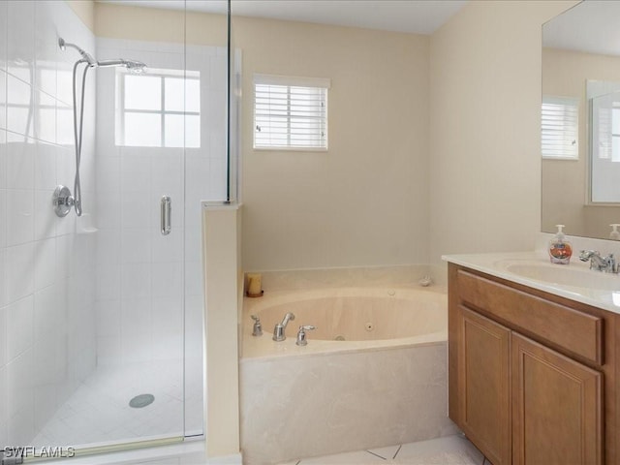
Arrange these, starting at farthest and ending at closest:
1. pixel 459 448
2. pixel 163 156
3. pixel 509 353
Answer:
pixel 163 156
pixel 459 448
pixel 509 353

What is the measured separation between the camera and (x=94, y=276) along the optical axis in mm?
2041

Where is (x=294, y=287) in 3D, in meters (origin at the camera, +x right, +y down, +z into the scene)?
(-0.12, 0.41, 2.70)

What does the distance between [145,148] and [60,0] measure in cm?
81

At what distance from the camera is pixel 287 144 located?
8.78ft

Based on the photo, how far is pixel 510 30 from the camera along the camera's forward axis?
2.07 m

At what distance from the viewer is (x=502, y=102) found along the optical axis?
2.15 meters

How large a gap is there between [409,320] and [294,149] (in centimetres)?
147

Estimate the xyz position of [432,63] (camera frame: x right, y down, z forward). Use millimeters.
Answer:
(967, -1333, 2832)

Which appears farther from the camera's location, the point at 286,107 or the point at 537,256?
the point at 286,107

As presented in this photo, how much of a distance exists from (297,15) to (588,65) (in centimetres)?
181

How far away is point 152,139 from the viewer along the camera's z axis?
2199 millimetres

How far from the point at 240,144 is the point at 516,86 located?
1760 mm

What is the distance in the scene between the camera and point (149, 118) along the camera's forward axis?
2.19 metres

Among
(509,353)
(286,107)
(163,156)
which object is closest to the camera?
(509,353)

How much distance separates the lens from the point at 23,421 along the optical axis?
158 centimetres

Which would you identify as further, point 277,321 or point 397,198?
point 397,198

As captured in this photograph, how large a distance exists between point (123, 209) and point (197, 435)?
1.29 metres

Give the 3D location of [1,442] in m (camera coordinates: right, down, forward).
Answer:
(-1.27, 0.86, 1.48)

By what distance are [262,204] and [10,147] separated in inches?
57.2

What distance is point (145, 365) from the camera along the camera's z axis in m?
2.02

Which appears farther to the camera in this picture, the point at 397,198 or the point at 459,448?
the point at 397,198

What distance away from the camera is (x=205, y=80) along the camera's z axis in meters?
2.23
